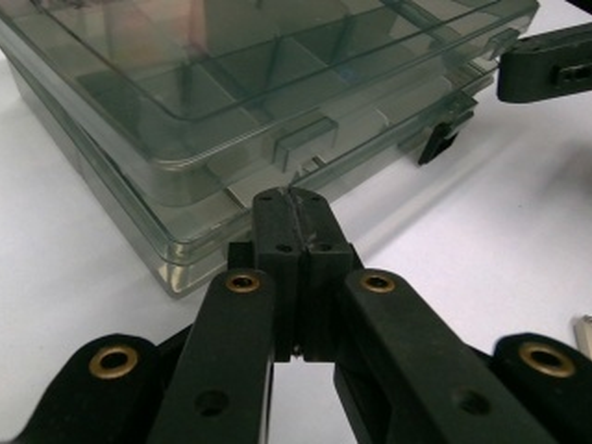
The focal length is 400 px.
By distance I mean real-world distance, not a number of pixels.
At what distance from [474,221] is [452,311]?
0.056 meters

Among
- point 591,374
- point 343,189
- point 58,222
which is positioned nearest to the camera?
point 591,374

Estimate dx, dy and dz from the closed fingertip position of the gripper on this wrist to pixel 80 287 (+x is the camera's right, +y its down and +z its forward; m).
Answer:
(-0.073, 0.021, 0.019)

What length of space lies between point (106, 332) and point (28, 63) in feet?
0.295

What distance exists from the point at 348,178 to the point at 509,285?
0.086m

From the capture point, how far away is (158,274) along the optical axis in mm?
139

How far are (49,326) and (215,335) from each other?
0.304 ft

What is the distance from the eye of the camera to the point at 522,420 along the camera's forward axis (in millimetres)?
48

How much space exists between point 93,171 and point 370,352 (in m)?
0.113

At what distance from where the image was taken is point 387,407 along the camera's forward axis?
6.7 centimetres

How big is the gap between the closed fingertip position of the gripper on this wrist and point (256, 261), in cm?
3.1

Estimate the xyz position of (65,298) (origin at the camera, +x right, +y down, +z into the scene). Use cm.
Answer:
(-7.7, 2.6, 12.8)

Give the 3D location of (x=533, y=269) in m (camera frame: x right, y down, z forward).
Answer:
(0.110, 0.022, 0.196)

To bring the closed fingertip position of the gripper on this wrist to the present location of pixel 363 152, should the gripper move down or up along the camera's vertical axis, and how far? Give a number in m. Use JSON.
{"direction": "up", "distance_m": 0.028}

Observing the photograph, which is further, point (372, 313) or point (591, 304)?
point (591, 304)

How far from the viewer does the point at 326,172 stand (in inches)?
5.55

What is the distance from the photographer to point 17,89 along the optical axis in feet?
0.566

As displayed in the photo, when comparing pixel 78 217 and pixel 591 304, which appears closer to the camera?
pixel 78 217

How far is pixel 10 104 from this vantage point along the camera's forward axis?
0.547ft

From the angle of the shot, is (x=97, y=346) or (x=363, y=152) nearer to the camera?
(x=97, y=346)

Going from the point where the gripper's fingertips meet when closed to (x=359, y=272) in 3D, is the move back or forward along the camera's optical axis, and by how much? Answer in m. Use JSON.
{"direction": "back", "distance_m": 0.034}

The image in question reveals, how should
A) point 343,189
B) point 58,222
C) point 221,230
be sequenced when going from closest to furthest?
point 221,230
point 58,222
point 343,189

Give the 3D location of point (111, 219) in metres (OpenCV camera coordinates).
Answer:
(-0.070, -0.001, 0.147)

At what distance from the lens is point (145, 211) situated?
0.355ft

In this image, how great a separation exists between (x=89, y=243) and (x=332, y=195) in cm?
10.1

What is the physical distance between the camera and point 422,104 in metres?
0.175

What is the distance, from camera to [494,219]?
0.686 feet
